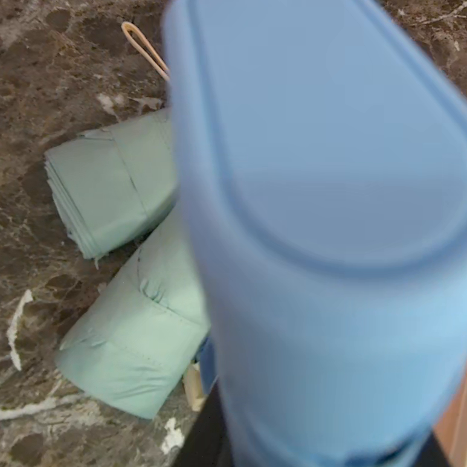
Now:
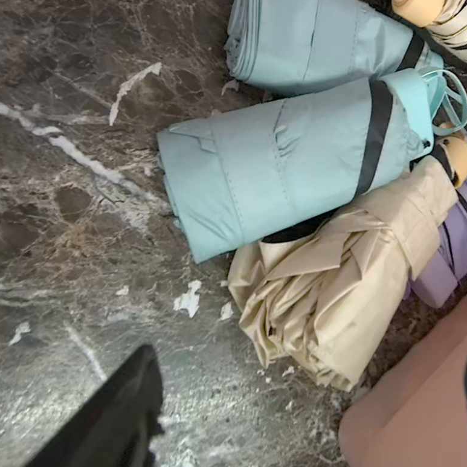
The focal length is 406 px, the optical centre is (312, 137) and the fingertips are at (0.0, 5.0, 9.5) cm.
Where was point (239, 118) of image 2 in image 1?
[109, 297]
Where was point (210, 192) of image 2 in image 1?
[121, 369]
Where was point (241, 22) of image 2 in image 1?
[65, 218]
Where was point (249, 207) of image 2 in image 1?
[162, 353]
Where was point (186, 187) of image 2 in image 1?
[98, 382]
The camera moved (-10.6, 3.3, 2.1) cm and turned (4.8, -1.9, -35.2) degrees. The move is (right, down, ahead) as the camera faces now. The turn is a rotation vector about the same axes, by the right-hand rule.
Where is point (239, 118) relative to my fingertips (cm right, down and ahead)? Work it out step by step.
Match in image 1: (109, 297)
Lens distortion: small
With the camera's turn undone = (109, 297) rotated by (-4.8, 1.9, 35.2) degrees = (56, 187)
Parallax in x = 56 - 239 = -183 px
Pixels from centre = 56 - 312 = -256 px
Depth = (focal length * move right - pixels from centre * move ahead) / parallax = (406 * (-10.6) - (-256) * 2.1) / (-183) = (-4303.6 - (-537.6)) / (-183) = -3766 / (-183) = 20.6 cm
Right of the camera = (x - centre x) * depth / focal length = (239 - 312) * 20.6 / 406 = -3.7 cm
Down from the camera = (y - centre y) * depth / focal length = (118 - 137) * 20.6 / 406 = -1.0 cm
Offset = (right, down, depth) - fingertips = (-3.7, -1.0, 20.6) - (0.0, 5.0, 9.5) = (-3.7, -6.0, 11.1) cm
Would the fingertips close on that exact spot? no
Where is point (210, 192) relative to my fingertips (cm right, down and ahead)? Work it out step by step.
Match in image 1: (121, 369)
Lens distortion: small
With the camera's turn undone = (121, 369) rotated by (-4.8, 1.9, 35.2) degrees = (20, 254)
Parallax in x = 20 - 210 = -190 px
Pixels from centre = 20 - 312 = -292 px
Depth = (focal length * move right - pixels from centre * move ahead) / parallax = (406 * (-10.6) - (-292) * 2.1) / (-190) = (-4303.6 - (-613.2)) / (-190) = -3690.4 / (-190) = 19.4 cm
Right of the camera = (x - centre x) * depth / focal length = (210 - 312) * 19.4 / 406 = -4.9 cm
Down from the camera = (y - centre y) * depth / focal length = (192 - 137) * 19.4 / 406 = 2.6 cm
Offset = (right, down, depth) - fingertips = (-4.9, 2.6, 19.4) - (0.0, 5.0, 9.5) = (-4.9, -2.4, 9.9) cm
Would the fingertips close on that exact spot? no
